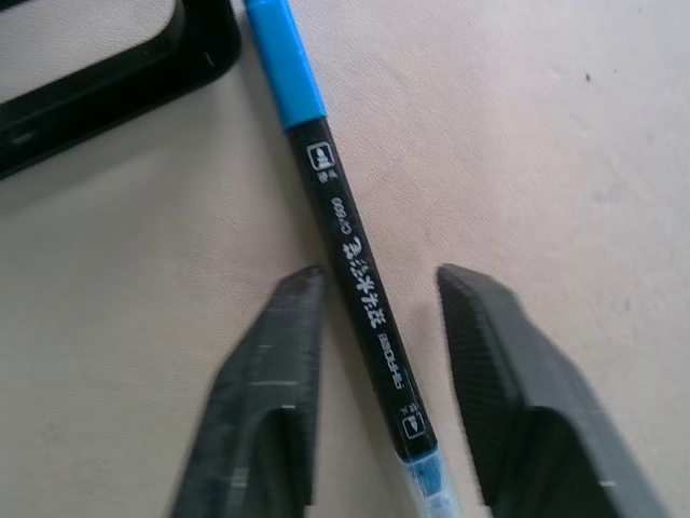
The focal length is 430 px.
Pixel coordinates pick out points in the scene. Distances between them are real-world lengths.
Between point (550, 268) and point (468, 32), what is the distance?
0.066 metres

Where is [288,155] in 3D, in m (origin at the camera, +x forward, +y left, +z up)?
(0.107, 0.014, 0.026)

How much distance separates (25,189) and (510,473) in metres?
0.117

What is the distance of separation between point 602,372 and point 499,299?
0.208 feet

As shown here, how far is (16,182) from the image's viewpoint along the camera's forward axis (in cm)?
9.9

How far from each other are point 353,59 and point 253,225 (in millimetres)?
48

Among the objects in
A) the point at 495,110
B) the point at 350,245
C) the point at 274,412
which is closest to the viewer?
the point at 274,412

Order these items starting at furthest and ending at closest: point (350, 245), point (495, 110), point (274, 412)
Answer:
point (495, 110) → point (350, 245) → point (274, 412)

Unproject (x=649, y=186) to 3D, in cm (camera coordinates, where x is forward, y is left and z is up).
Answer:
(11.8, -8.6, 2.1)

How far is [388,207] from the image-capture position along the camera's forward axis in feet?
0.354

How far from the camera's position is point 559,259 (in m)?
0.114

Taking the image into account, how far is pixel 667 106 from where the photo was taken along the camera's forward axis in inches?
4.70

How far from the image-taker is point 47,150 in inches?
3.81

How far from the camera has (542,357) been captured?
6.4cm

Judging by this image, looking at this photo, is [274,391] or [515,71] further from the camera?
[515,71]

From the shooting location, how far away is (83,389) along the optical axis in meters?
0.101

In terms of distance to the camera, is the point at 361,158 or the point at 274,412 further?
the point at 361,158

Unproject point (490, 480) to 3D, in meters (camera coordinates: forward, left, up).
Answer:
(0.070, -0.024, -0.036)

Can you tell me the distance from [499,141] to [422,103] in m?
0.023

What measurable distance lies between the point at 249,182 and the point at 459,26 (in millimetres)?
69

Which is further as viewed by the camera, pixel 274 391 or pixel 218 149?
pixel 218 149

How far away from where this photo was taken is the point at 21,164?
0.316ft

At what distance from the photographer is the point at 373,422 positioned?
0.110m
